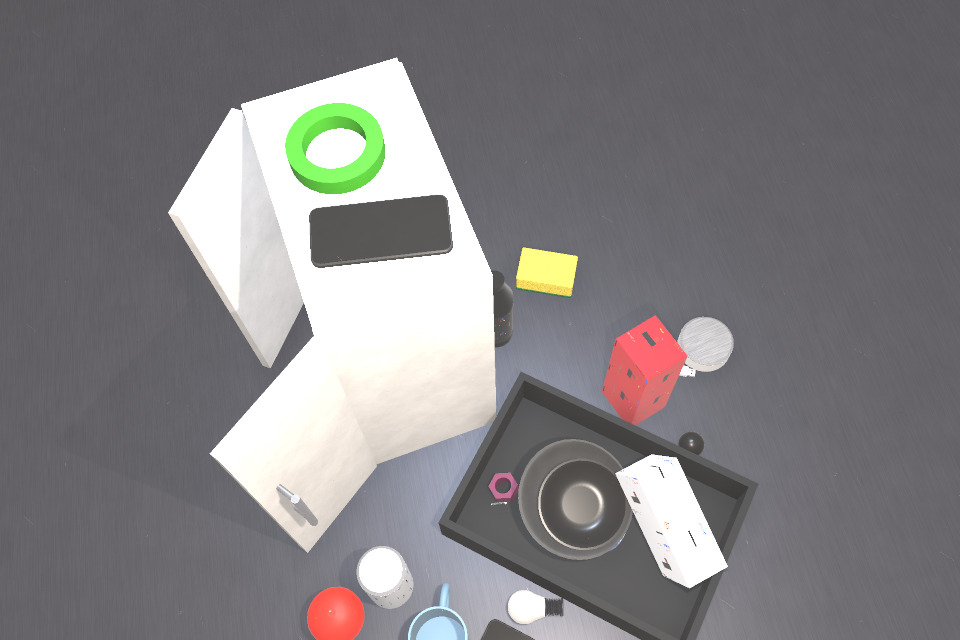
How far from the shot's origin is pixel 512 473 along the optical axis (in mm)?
1385

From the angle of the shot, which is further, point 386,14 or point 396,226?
point 386,14

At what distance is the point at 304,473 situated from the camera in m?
1.15

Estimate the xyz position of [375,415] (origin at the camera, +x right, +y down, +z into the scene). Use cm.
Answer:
(-14.1, 12.9, 122.5)

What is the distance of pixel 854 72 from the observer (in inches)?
67.26

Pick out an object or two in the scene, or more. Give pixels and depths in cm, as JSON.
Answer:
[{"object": "box", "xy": [643, 371], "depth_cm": 123.7}, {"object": "can", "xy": [706, 343], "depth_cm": 143.6}]

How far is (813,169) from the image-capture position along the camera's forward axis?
1616 millimetres

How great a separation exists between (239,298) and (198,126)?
1.837 feet

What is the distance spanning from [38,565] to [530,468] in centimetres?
74.6

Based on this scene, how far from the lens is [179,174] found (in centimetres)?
164.7

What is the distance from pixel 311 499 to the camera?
48.26 inches

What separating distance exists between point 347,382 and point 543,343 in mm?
465

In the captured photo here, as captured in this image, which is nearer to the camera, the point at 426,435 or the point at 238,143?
the point at 238,143

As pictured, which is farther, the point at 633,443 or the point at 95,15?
the point at 95,15

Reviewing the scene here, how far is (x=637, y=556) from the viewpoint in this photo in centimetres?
132.6

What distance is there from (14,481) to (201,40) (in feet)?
2.96

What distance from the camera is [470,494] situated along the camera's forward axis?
136.8 cm

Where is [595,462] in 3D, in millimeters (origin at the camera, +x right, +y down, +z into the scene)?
(165, 204, 1297)
